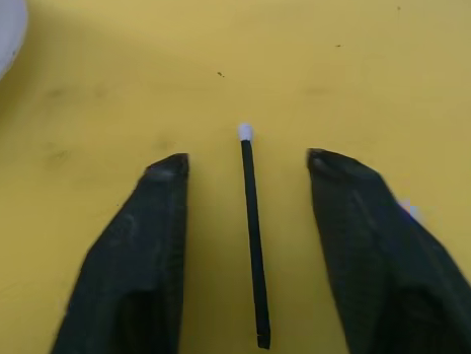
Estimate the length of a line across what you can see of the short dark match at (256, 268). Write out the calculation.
Actual size ≈ 5.8 cm
Opposite edges: (244, 123), (264, 348)
Size in pixels = sqrt((264 - 244)^2 + (348 - 123)^2) = 226 px
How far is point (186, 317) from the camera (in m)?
0.080
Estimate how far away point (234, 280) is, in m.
0.086
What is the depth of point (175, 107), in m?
0.121
